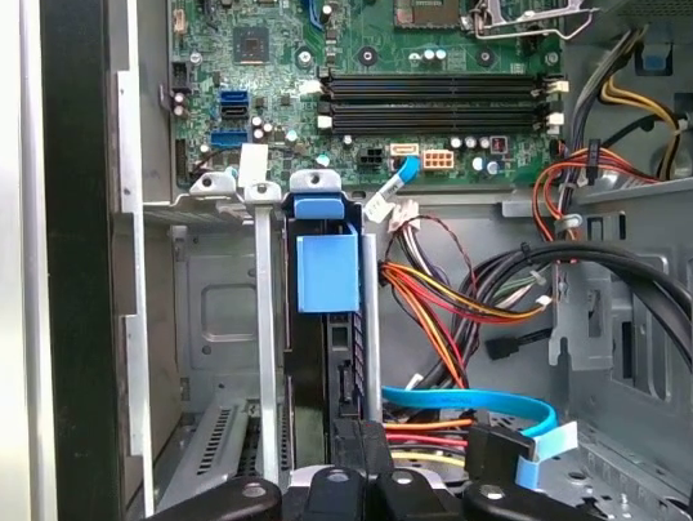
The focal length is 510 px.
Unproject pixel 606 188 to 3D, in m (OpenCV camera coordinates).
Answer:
(0.145, -0.040, 0.288)

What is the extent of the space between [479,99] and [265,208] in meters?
0.20

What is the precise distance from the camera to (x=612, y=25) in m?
0.31

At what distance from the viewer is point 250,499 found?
103 mm

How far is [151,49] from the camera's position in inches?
10.40

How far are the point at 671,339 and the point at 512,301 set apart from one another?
90mm

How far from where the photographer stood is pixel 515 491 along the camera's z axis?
106 mm

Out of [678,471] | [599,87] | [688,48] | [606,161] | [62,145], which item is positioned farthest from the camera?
[688,48]

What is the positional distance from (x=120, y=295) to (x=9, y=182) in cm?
21.7

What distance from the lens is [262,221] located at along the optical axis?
0.17m

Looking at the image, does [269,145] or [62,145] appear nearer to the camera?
[62,145]

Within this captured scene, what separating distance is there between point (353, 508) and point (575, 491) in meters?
0.18

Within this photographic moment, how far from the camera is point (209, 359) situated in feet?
1.05

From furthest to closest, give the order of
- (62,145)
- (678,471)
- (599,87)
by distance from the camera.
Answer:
(599,87) → (678,471) → (62,145)

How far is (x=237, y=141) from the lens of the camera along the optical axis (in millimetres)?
300

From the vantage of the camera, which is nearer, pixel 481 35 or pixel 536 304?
pixel 536 304

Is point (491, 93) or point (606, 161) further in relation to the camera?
point (491, 93)

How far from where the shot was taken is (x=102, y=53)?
0.482 feet

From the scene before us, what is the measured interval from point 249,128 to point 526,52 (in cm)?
18.2

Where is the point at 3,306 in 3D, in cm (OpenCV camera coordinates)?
(-21.6, 2.9, 30.9)

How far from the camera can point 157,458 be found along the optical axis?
0.778 ft

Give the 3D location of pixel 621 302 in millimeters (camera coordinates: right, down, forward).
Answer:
(154, 23, 291)

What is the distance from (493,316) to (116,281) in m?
0.18
